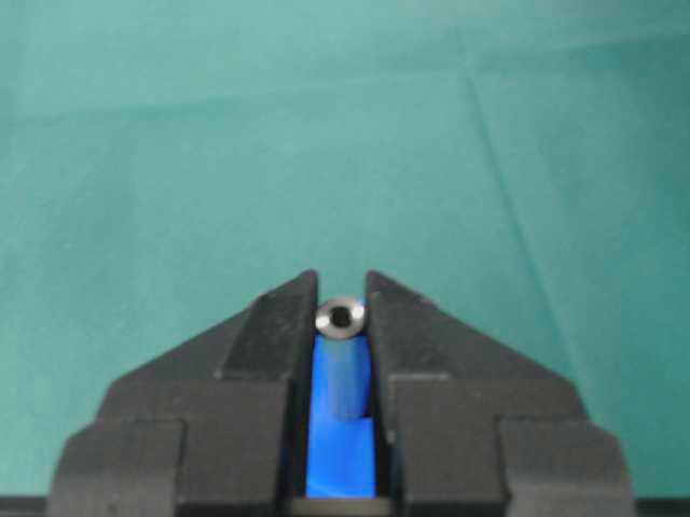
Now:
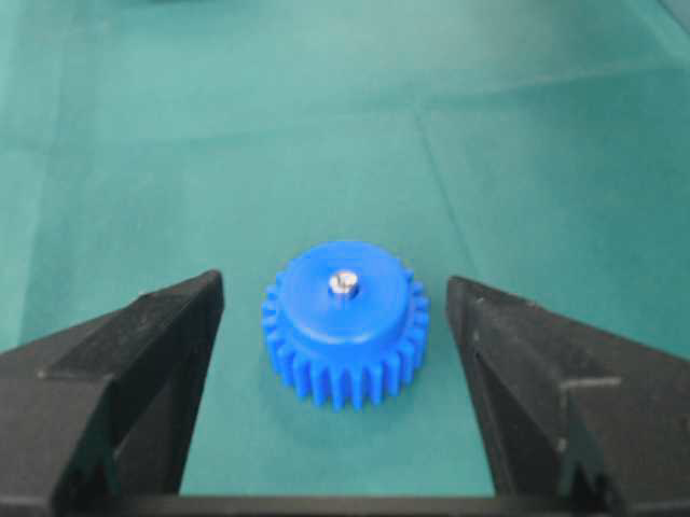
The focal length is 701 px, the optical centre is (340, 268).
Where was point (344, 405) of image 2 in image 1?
out of view
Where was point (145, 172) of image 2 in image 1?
[81, 154]
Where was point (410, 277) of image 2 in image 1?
hidden
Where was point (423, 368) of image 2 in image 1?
hidden
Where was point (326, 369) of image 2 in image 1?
out of view
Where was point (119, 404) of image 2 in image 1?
on the gripper
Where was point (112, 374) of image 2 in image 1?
on the gripper
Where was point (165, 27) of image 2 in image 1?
out of view
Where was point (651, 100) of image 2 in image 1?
out of view
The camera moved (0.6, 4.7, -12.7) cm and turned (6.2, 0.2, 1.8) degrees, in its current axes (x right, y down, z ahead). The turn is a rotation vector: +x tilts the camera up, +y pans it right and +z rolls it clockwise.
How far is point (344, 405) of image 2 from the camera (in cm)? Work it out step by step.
Match in image 1: out of view, so can't triangulate
Depth by eye ≈ 33.3 cm
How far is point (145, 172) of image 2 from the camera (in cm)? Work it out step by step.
Match in image 1: (81, 154)
Lens distortion: small
With the camera's turn undone = (81, 154) rotated by (-6.2, -0.2, -1.8) degrees = (79, 239)
Disparity in y = 239 - 172 = 67 px
Pixels from centre = 239 - 268 = -29 px
Depth = (focal length · move down - pixels from centre · move ahead) / disparity = (701 · 4.7 - (-29) · (-12.7)) / 67 = (3294.7 - 368.3) / 67 = 2926.4 / 67 = 43.7 cm
